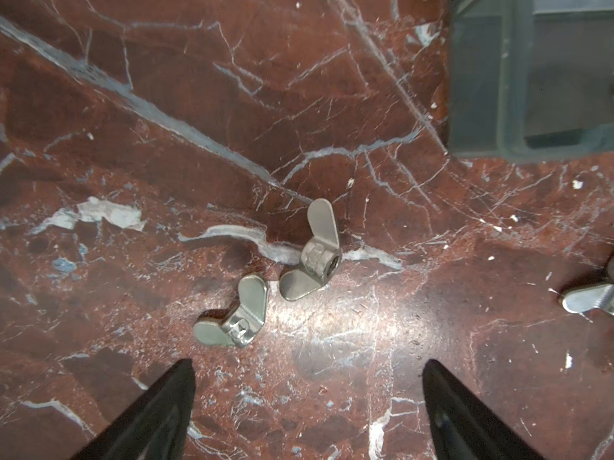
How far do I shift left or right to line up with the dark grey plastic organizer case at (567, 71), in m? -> Best guess: 0.14 m to the right.
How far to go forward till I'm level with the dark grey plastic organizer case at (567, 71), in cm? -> Approx. 10 cm.
